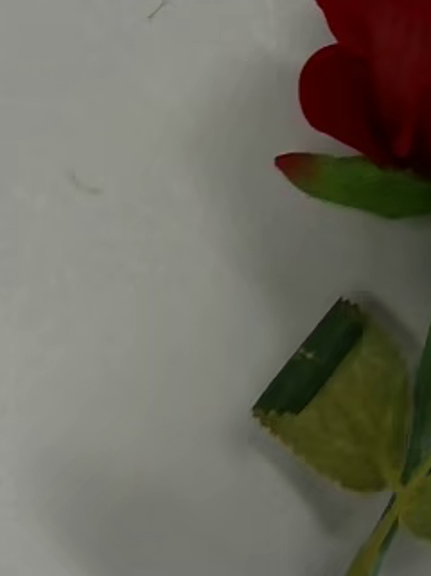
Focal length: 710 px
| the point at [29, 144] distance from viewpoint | 157 mm |
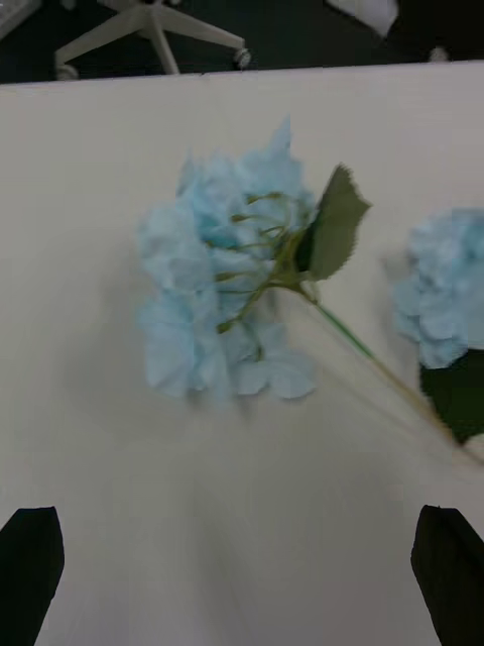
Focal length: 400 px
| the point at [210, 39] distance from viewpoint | 1400 mm |
